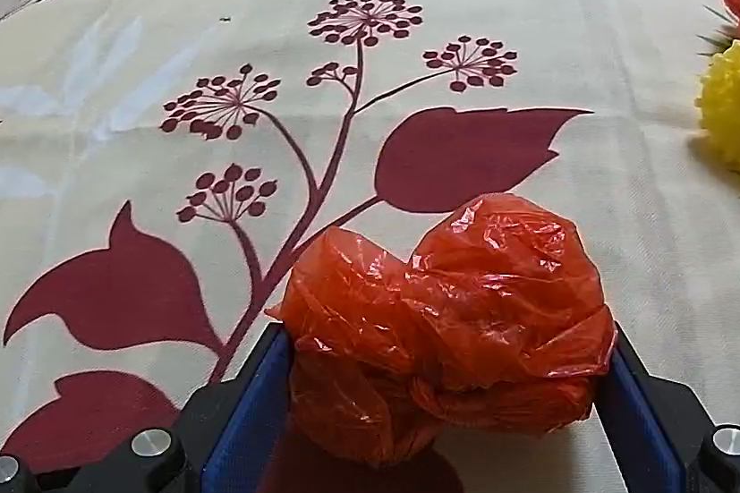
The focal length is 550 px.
Looking at the picture, what's the actual width of the red plastic bag at (495, 330)? In cm, please. Number only. -> 3.7
What is the real-world size of the red plastic bag at (495, 330) at its longest? In cm, please. Number only. -> 6.0
